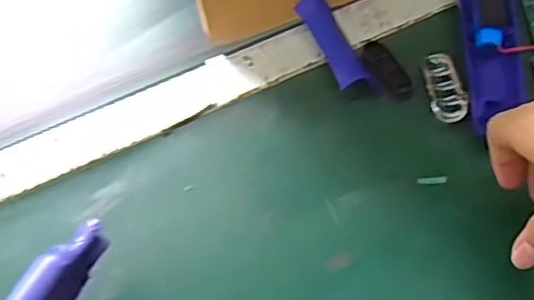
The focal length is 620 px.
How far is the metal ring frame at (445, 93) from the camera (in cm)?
40.5
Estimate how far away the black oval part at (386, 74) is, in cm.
41.5
